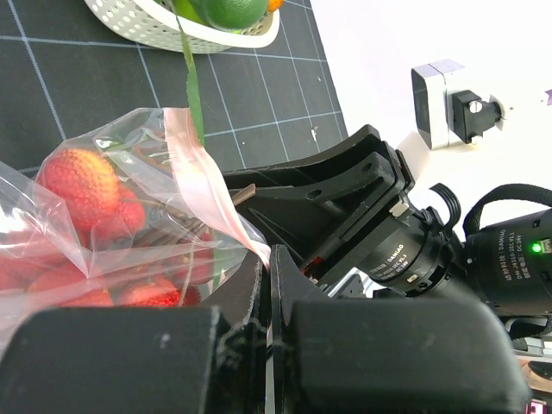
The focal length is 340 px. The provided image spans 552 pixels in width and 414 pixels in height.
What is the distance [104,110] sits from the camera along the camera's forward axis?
0.33m

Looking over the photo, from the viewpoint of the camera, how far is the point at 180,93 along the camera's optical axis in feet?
1.32

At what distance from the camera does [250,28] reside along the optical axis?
431 millimetres

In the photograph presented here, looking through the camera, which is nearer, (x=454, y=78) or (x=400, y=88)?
(x=454, y=78)

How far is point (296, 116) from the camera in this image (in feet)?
1.93

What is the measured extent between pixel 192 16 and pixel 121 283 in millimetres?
276

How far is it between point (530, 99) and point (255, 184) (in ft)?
0.55

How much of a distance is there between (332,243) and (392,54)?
614 millimetres

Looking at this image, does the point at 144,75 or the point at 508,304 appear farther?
the point at 144,75

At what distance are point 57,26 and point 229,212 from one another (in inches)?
11.71

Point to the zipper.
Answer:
(194, 177)

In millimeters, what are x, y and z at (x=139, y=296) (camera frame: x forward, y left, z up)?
(188, 77, -49)

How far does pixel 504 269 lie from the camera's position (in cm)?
18.7

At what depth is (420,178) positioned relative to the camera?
7.65 inches

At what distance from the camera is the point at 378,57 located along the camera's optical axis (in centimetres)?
69.9

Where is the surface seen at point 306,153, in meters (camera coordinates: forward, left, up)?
(0.595, -0.052, 0.096)

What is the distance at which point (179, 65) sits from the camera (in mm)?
408

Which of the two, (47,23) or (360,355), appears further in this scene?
(47,23)
